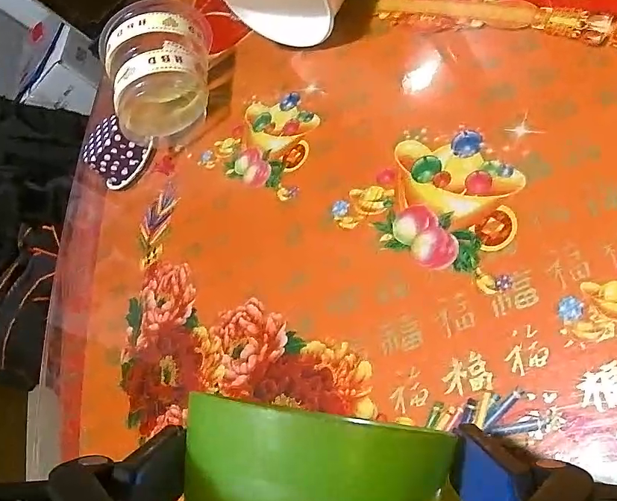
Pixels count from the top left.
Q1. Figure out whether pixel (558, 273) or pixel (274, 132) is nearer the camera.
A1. Pixel (558, 273)

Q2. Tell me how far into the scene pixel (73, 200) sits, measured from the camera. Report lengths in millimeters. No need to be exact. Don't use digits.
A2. Four hundred ten millimetres

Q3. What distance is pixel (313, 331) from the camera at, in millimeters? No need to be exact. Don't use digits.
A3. Two hundred fifteen millimetres

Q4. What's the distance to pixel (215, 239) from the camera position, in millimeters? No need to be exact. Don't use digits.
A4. Two hundred seventy-six millimetres

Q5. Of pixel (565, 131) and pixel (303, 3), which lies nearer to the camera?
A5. Pixel (565, 131)

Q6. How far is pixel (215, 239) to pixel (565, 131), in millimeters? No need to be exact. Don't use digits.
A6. One hundred seventy-one millimetres

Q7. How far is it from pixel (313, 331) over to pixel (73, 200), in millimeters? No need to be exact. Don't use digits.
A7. Two hundred eighty millimetres

